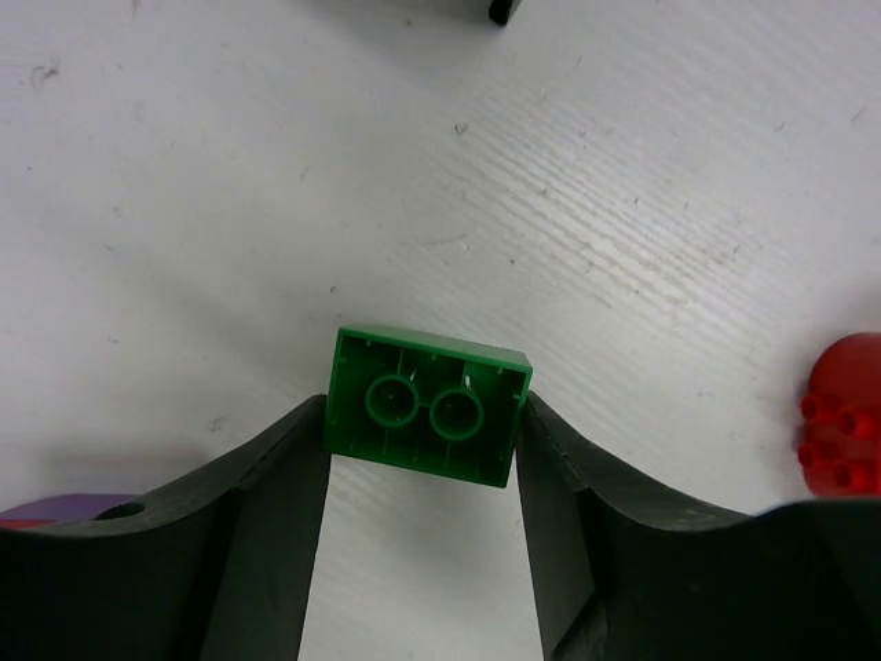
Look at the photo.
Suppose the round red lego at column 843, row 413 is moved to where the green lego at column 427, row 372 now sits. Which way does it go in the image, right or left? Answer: left
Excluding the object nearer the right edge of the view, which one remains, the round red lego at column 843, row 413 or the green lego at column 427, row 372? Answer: the green lego
